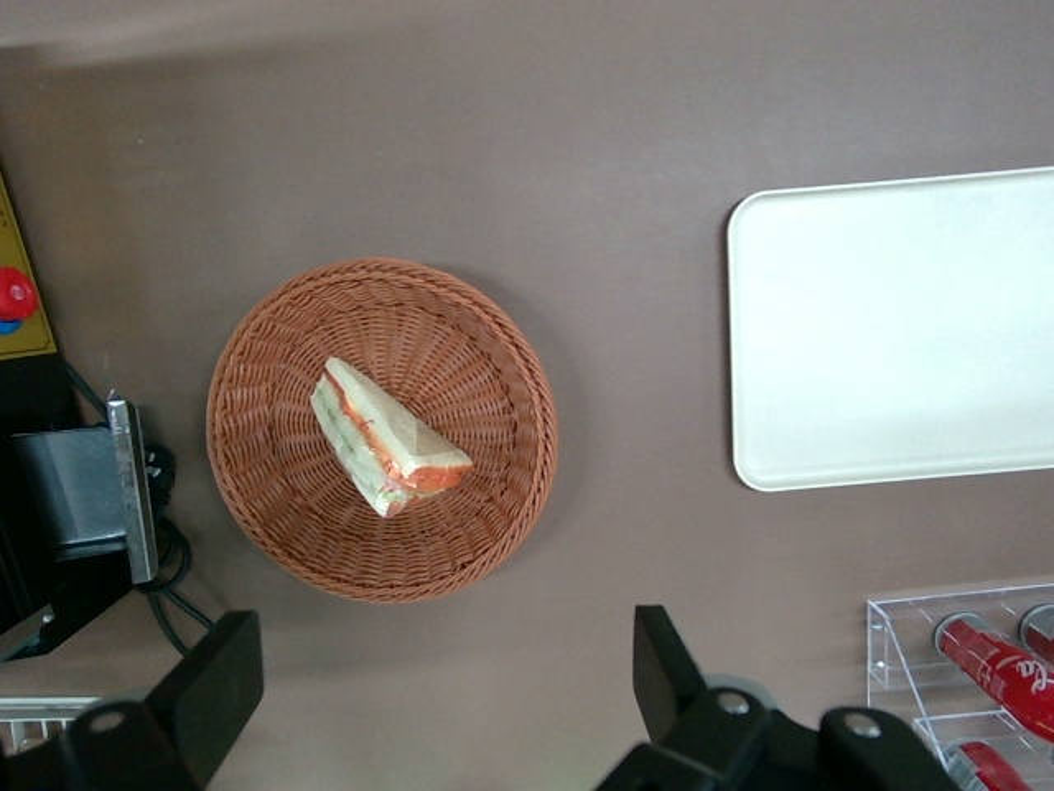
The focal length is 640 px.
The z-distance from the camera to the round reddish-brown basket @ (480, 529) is 57.7 cm.
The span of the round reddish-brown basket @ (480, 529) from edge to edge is 29.0 cm.
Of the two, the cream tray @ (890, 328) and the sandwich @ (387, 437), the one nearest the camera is the sandwich.
